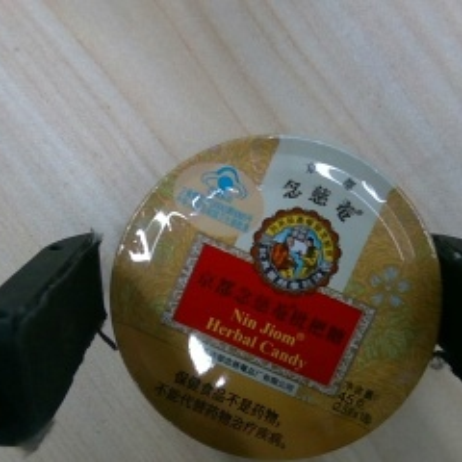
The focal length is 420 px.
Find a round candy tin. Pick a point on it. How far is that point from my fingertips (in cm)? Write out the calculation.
Where the fingertips would meet: at (257, 255), depth ≈ 11.2 cm
Round candy tin: at (274, 293), depth ≈ 7.7 cm
Forward = object depth - fingertip depth = 7.7 - 11.2 = -3.5 cm
Right of the fingertips ≈ 0.0 cm
Down from the fingertips ≈ 0.5 cm
Straight-line distance = √(forward² + right² + down²) = √((-3.5)² + 0.0² + 0.5²) = 3.5 cm
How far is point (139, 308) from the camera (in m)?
0.08
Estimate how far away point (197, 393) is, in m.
0.08
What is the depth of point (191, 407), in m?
0.08
